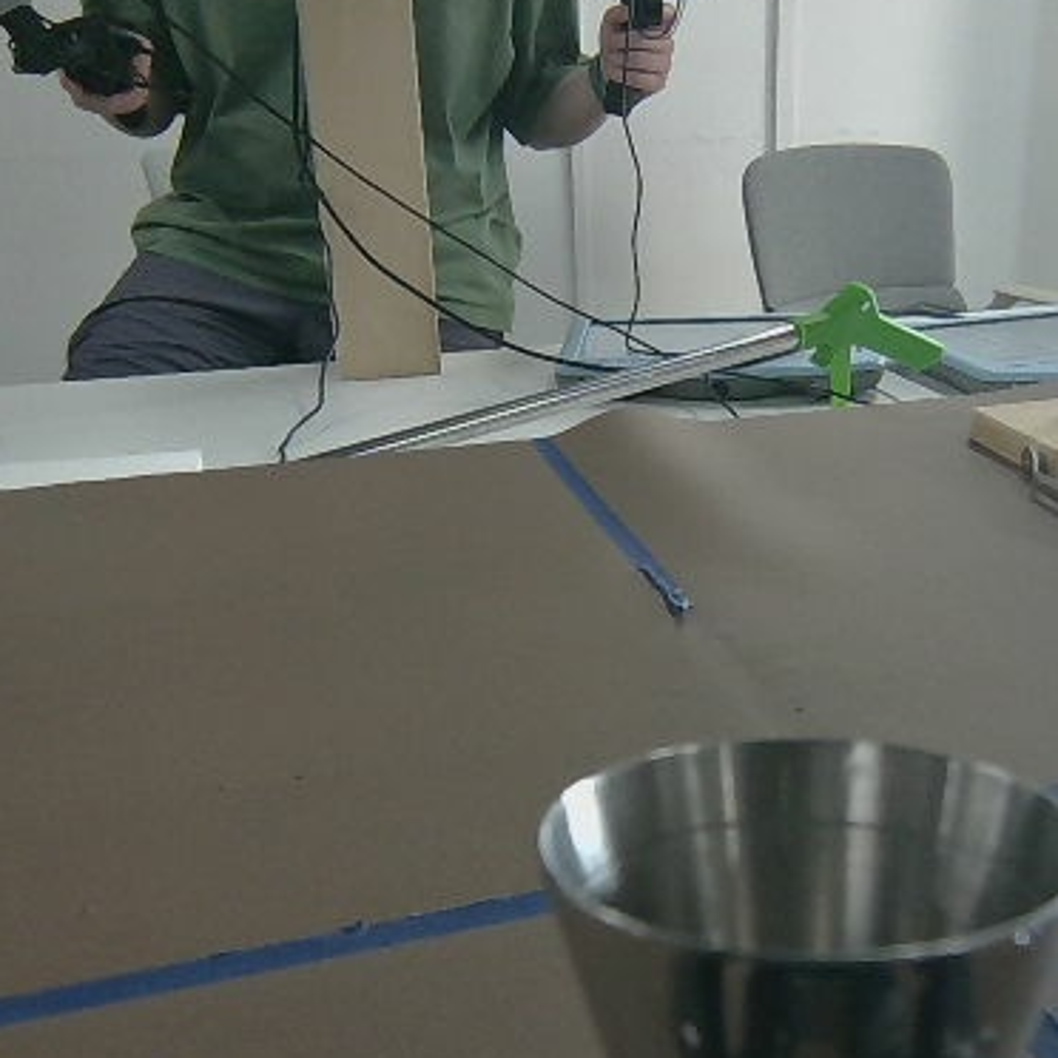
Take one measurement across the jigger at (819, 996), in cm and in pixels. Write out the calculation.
Actual size ≈ 5.7 cm
Edge pixels: (587, 996), (1039, 996)
Size in the image = 1039 − 587 = 452 px
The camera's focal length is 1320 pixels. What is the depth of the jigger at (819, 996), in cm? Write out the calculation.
Depth = focal length × actual size ÷ size in the image = 1320 × 5.7 ÷ 452 = 16.6 cm
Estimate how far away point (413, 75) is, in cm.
117.2
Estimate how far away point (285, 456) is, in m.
1.015
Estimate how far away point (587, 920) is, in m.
0.167
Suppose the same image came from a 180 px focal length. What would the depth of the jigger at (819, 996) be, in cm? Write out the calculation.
Depth = focal length × actual size ÷ size in the image = 180 × 5.7 ÷ 452 = 2.3 cm
